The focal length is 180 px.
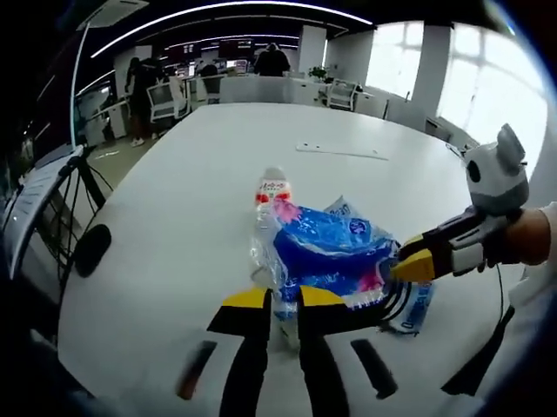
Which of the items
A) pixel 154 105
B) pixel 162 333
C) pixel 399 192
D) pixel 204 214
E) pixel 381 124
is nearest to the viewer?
pixel 162 333

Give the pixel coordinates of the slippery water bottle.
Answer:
(268, 228)

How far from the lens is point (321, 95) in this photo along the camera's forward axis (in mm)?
2833

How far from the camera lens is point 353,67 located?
3.563m

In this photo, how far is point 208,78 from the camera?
1841 mm

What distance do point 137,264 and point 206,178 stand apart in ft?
0.694

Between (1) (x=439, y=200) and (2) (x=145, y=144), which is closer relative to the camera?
(1) (x=439, y=200)

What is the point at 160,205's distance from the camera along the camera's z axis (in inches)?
10.83

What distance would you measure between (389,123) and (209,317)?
48.24 inches

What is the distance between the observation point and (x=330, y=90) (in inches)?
104.71

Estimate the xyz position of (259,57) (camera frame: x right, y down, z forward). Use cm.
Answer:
(-34.2, -212.5, 196.0)

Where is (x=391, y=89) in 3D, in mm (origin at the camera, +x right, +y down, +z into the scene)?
(2145, -2347, 2655)

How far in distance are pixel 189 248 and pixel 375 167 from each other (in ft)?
1.495

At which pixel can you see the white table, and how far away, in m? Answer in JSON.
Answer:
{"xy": [200, 165], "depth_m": 0.374}

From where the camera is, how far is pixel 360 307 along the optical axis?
149 millimetres

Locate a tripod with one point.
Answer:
(83, 178)

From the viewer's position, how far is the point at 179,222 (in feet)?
0.830

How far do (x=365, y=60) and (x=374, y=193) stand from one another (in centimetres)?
477.4

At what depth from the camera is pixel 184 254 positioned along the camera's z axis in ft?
0.707

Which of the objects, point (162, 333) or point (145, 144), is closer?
point (162, 333)
